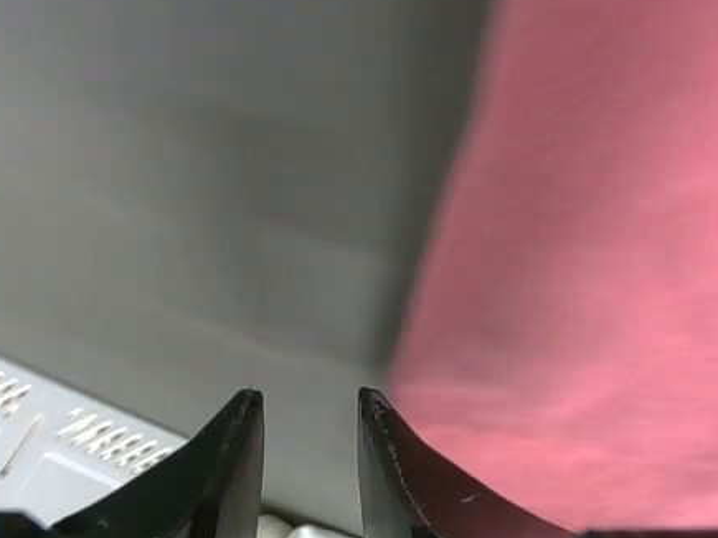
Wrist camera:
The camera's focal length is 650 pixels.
- the spot at pixel (86, 117) z distance from camera: 12.0 cm.
- Euclidean distance the spot at pixel (695, 448) to the spot at pixel (342, 223): 7.6 cm.
- viewer distance to the spot at pixel (349, 187): 11.1 cm.
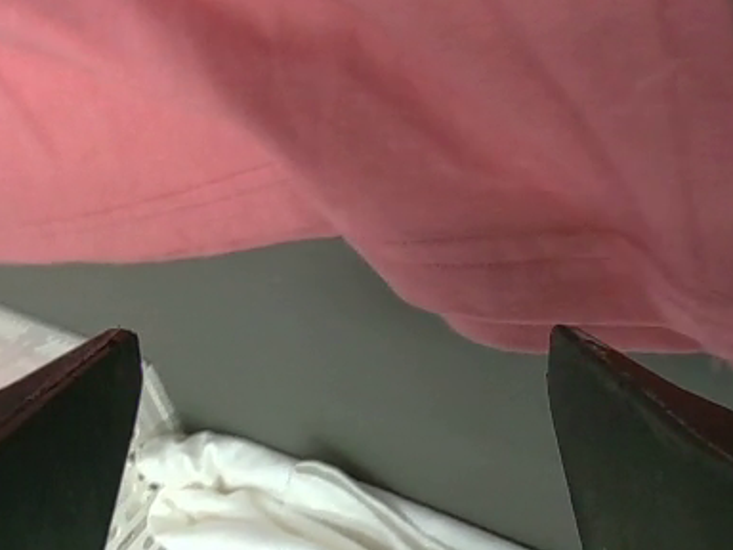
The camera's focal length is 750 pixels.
- the spot at pixel (321, 33) z distance from camera: 17.2 cm.
- Euclidean distance the spot at pixel (189, 537) to the spot at pixel (52, 377): 25.5 cm.
- viewer distance to the spot at pixel (409, 235): 17.4 cm.
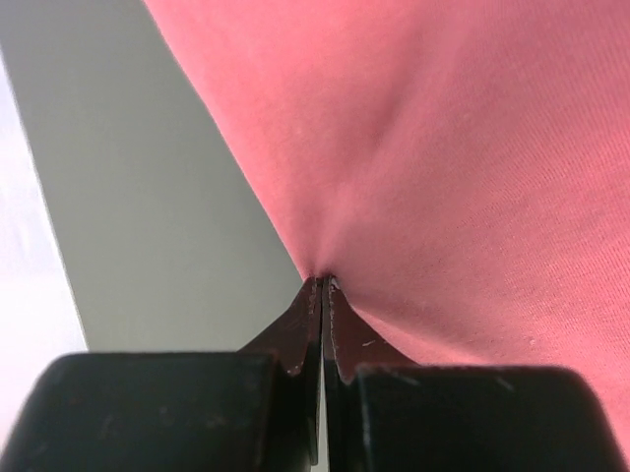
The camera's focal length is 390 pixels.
- the spot at pixel (330, 67) z distance from camera: 12.5 cm.
- Euclidean distance the spot at pixel (326, 316) to the spot at pixel (330, 67): 8.0 cm.
- viewer distance to the spot at pixel (288, 155): 14.3 cm.
